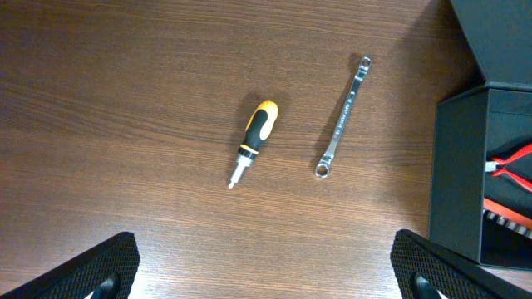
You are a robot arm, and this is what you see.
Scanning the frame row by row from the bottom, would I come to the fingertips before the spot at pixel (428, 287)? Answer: no
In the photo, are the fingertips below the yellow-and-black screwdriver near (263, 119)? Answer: yes
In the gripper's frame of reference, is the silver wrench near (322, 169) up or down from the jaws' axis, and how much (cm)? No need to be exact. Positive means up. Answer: -11
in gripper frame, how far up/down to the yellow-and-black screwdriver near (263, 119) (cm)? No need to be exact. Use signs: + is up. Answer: -4
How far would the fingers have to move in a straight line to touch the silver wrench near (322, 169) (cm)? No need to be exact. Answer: 27
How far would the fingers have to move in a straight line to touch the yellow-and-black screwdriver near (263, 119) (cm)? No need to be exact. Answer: 24
